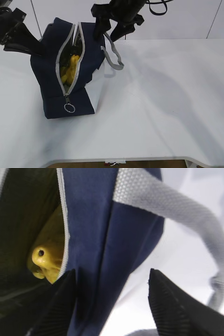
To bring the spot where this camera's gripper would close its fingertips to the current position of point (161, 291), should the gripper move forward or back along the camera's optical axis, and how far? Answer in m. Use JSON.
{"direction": "back", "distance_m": 0.026}

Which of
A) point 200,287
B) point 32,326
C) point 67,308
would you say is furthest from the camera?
point 200,287

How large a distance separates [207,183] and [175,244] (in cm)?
11.3

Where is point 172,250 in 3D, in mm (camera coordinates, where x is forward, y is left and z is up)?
(296, -102, -8)

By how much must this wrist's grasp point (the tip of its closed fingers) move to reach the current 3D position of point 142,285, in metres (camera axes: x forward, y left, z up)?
(0.188, -0.055, -0.046)

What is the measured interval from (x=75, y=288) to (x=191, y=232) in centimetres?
23.7

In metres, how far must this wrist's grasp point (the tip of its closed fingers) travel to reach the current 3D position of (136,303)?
0.209

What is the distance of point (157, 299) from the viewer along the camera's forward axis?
10.1cm

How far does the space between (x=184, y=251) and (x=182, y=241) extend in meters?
0.017

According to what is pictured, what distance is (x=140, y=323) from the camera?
30.4 centimetres

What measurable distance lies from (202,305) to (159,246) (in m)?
0.233

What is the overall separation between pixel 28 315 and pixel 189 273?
26.7 cm

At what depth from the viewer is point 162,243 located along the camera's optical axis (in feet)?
0.994

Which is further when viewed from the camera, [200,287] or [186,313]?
[200,287]

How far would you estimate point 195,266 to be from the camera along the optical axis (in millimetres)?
281

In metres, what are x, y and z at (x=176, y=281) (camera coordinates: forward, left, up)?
(0.289, -0.107, -0.060)

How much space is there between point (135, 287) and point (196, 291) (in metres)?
0.100

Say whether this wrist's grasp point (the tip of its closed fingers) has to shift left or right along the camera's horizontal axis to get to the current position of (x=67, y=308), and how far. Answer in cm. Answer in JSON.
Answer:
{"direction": "left", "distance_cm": 2.5}

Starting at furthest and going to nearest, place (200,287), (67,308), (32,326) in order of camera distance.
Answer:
(200,287) → (67,308) → (32,326)

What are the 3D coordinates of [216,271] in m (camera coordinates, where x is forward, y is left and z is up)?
(0.270, -0.162, -0.041)

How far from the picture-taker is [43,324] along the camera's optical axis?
0.222ft

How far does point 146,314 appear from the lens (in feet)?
0.990

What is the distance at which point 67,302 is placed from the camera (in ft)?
0.329

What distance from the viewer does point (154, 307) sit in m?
0.108

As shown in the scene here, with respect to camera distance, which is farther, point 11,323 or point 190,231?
point 190,231

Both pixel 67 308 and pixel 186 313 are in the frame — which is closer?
pixel 186 313

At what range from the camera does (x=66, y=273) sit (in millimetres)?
110
